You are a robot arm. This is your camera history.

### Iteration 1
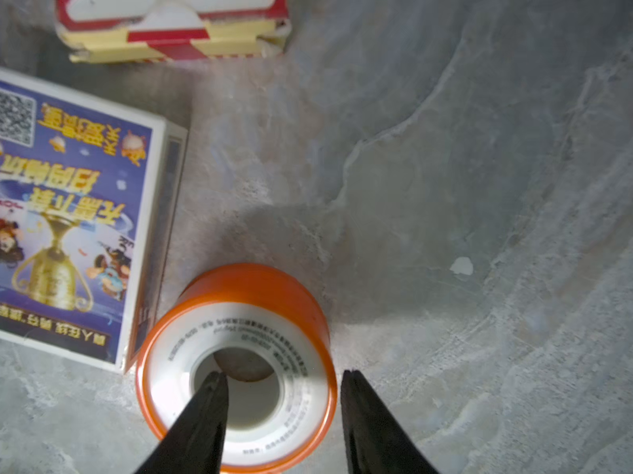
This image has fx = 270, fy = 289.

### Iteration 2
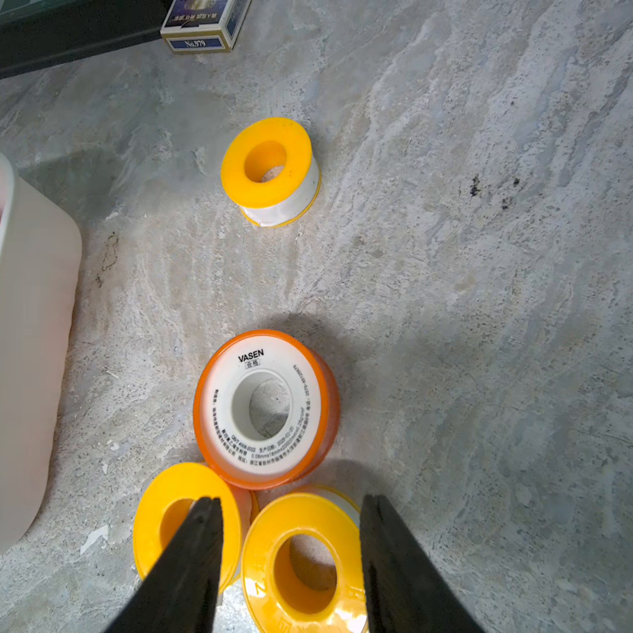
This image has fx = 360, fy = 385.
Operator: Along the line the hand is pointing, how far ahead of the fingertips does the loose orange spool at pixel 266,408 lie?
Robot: about 8.6 cm
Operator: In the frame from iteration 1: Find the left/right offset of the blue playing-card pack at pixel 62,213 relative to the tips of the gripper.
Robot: left by 7.5 cm
